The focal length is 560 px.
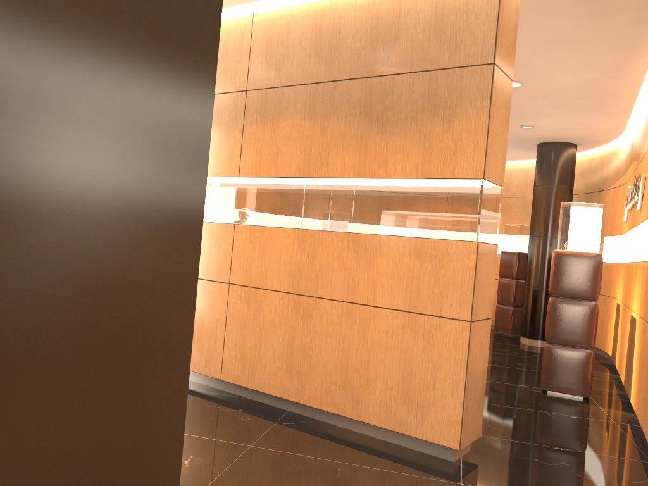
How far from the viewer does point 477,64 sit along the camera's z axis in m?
3.66

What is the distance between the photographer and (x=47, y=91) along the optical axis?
608 mm

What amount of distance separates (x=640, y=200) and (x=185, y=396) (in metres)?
6.19

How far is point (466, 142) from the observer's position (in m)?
3.68

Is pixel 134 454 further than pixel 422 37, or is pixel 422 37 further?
pixel 422 37

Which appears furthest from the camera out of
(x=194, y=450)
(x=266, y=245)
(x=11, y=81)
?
(x=266, y=245)

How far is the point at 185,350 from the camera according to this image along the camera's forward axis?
795 mm

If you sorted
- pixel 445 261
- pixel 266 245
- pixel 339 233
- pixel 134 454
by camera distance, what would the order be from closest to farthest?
pixel 134 454 → pixel 445 261 → pixel 339 233 → pixel 266 245

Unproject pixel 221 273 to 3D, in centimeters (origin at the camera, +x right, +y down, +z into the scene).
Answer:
(-89, 26, 488)

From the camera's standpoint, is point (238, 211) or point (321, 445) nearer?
point (321, 445)

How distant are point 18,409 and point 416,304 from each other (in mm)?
3364

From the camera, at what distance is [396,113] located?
398 cm

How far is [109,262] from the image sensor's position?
2.25 ft

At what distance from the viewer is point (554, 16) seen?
14.6 feet

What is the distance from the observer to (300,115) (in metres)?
4.47

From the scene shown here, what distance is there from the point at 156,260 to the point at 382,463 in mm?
3170

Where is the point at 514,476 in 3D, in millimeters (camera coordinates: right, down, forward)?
(1198, 1464, 3524)

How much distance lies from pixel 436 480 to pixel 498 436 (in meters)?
1.14

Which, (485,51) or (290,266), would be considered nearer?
(485,51)

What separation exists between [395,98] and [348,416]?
2319 mm

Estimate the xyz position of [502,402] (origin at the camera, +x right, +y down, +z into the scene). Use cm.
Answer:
(170, 151, 532)

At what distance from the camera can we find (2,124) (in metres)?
0.57

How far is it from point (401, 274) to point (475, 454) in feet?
4.37
